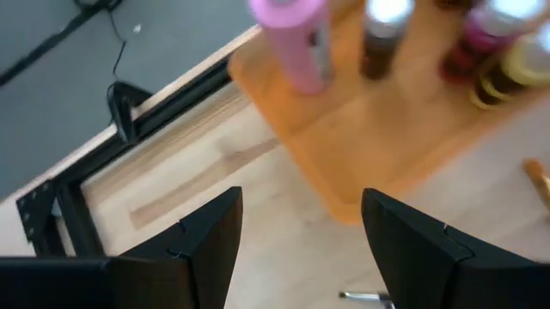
Would the part of the orange tray at [371, 133] be in the half of this photo touching the neighbouring image if the neighbour went on the left?
no
If a bug swapped left and right in a detector, which object would it wrongly call the left one, the pink bottle at [293, 20] or the white cap at [382, 21]?
the white cap
If a scanner swept across the photo starting from its right edge, which would it reach first, the pink bottle at [293, 20] or the white cap at [382, 21]?
the white cap
